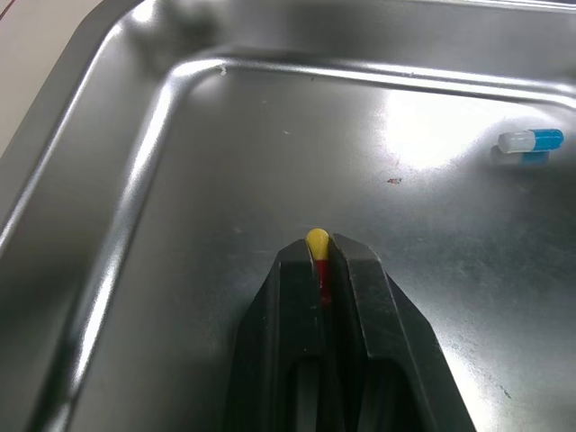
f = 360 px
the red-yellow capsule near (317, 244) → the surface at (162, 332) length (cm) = 5
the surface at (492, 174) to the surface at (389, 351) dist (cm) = 9
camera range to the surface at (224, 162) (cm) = 12
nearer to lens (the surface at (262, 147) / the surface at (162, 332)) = surface at (162, 332)
